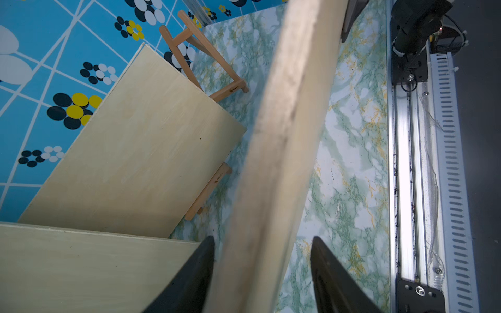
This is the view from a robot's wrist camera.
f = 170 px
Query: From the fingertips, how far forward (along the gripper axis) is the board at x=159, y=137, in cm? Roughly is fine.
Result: approximately 33 cm
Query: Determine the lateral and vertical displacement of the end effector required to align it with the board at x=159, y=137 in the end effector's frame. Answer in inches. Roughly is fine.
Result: left: 10 in, down: 3 in
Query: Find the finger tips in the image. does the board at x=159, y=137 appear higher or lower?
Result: higher
